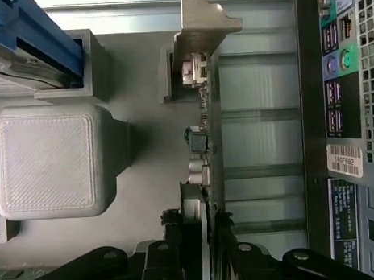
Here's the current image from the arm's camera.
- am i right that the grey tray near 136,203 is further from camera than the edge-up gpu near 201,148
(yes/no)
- yes
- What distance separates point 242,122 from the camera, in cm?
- Around 22.3 cm.
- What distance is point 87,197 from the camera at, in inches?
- It's roughly 3.0 in from the lens.
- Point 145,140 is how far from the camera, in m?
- Around 0.216 m.
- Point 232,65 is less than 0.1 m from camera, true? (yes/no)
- no
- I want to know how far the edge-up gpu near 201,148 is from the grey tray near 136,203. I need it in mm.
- Roughly 85 mm in a straight line.
